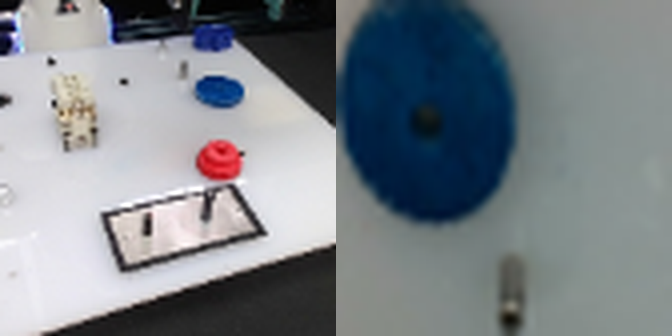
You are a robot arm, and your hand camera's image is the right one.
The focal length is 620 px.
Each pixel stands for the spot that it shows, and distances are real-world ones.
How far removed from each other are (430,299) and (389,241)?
41mm

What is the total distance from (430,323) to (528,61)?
0.543 feet

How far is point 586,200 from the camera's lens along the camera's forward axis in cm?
32.5

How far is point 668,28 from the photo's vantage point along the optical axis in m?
0.290

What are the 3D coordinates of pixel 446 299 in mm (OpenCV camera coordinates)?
(-34, 76, 355)

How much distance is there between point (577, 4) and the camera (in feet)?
0.969

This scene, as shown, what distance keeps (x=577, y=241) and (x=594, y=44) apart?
105mm

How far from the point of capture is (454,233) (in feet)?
1.127

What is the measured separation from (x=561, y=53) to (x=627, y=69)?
1.32 inches

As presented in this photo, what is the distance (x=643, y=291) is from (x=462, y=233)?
10.5 centimetres

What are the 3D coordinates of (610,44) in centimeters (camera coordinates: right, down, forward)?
(5.2, -6.1, 29.9)

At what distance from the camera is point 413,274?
1.172 feet

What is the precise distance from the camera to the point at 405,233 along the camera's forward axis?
353 mm

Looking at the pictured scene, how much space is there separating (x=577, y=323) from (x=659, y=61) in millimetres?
153

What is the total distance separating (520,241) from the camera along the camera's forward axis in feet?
1.103

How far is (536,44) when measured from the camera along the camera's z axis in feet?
1.001

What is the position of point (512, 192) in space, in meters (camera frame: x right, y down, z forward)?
(0.004, 0.013, 0.330)

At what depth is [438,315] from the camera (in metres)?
0.359
